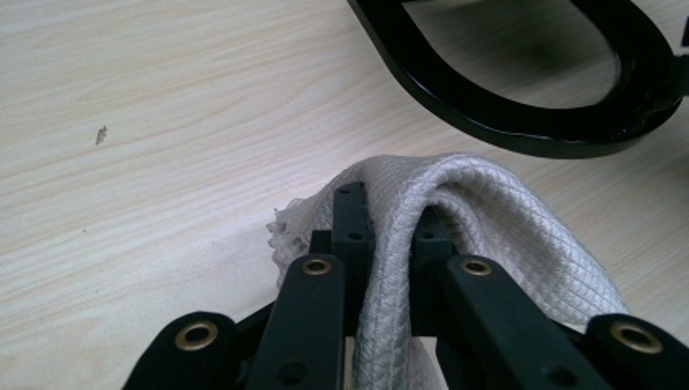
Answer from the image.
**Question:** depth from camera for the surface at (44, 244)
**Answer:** About 20.2 cm.

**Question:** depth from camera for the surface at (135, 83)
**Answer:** About 26.4 cm.

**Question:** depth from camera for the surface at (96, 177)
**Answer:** About 22.5 cm.

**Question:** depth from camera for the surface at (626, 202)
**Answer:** About 25.0 cm.

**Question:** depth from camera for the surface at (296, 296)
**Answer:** About 6.6 cm.

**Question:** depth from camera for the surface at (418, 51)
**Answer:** About 28.8 cm.

